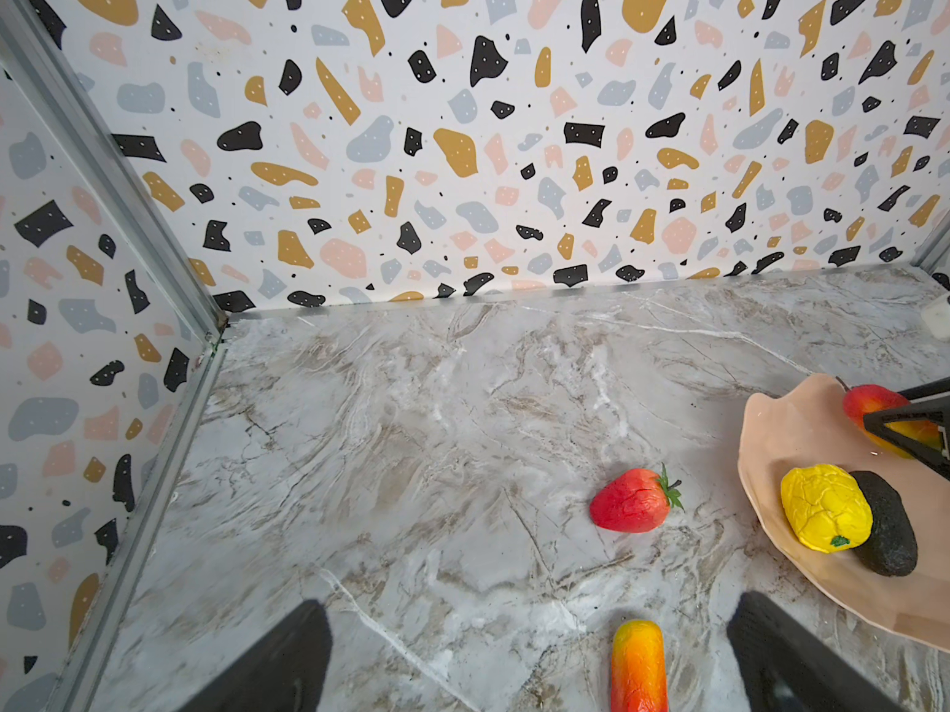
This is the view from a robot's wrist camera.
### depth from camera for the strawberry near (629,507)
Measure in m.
about 0.378 metres

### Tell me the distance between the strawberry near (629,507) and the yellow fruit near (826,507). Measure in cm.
about 16.8 centimetres

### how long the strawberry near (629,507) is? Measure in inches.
about 3.0 inches

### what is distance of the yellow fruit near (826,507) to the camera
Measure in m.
about 0.358 metres

